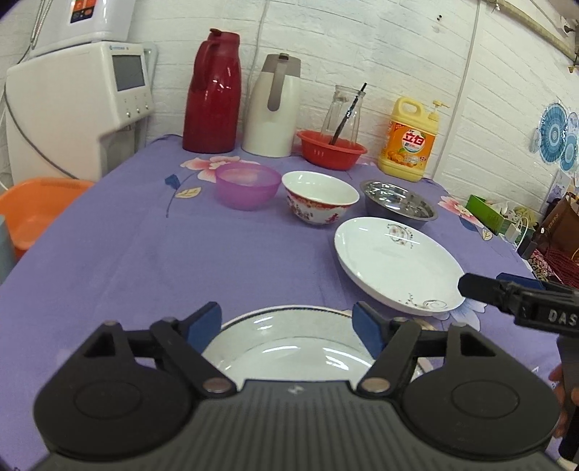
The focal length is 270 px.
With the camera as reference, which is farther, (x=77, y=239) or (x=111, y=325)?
(x=77, y=239)

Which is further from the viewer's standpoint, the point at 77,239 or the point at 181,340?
the point at 77,239

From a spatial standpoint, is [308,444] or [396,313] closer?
[308,444]

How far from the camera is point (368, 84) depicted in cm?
68.7

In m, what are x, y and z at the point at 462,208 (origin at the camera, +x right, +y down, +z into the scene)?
(0.453, -0.090, 0.648)

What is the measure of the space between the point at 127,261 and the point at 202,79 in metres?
0.46

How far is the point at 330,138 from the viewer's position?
2.059 feet

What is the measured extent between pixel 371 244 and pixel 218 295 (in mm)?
212

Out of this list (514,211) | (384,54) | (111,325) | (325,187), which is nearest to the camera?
(111,325)

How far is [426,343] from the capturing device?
0.09 metres

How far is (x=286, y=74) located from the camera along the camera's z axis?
532mm

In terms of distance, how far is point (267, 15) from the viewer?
54.6cm

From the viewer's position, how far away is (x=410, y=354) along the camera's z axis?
0.07m

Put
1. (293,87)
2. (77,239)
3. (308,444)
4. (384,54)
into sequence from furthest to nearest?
1. (384,54)
2. (293,87)
3. (77,239)
4. (308,444)

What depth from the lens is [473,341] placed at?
0.250ft

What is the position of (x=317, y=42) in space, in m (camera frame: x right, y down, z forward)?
(0.050, -0.553, 0.606)

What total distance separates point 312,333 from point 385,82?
2.531 feet

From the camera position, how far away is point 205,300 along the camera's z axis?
0.23 metres

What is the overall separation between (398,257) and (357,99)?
1.425 ft

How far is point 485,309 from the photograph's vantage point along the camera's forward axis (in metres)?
0.30

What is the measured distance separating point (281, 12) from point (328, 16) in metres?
0.13

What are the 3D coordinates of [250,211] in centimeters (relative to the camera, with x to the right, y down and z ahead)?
(-7.0, -4.3, 38.2)

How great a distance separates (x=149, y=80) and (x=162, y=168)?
385 mm
